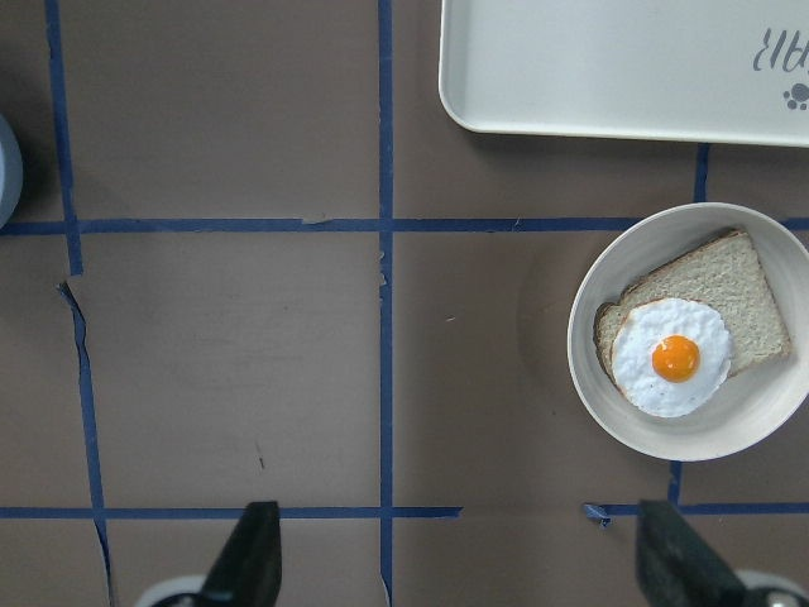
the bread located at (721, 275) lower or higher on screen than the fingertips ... higher
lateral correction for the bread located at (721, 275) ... right by 22 centimetres
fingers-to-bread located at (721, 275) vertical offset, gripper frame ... up by 5 centimetres
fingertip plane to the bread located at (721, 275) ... 29 centimetres
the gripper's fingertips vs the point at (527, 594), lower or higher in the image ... higher
